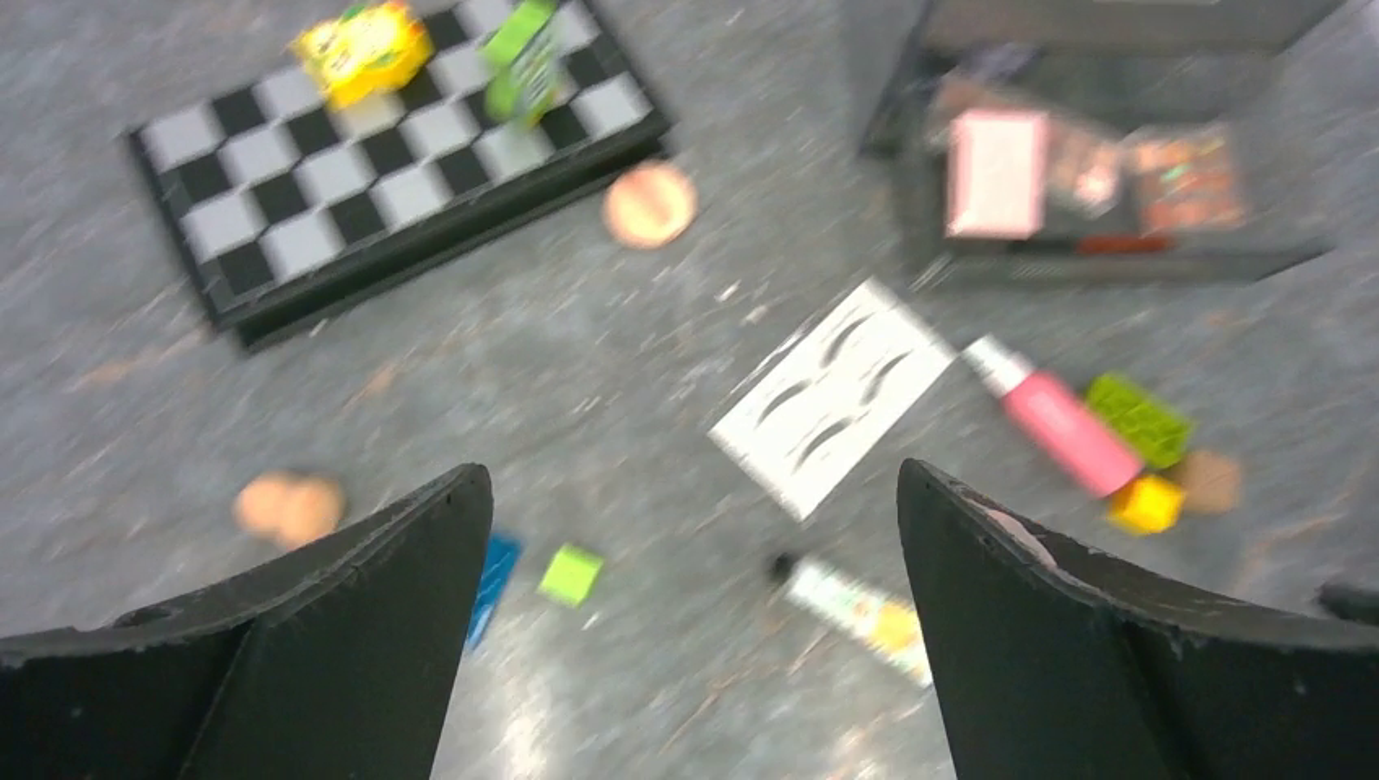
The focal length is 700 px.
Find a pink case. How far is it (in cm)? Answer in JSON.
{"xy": [997, 150], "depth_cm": 43.0}
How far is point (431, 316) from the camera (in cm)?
45.7
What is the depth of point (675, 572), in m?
0.422
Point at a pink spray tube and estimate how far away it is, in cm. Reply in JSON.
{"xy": [1046, 410], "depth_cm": 43.9}
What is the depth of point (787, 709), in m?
0.405
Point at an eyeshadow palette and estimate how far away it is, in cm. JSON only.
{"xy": [1179, 158], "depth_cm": 46.2}
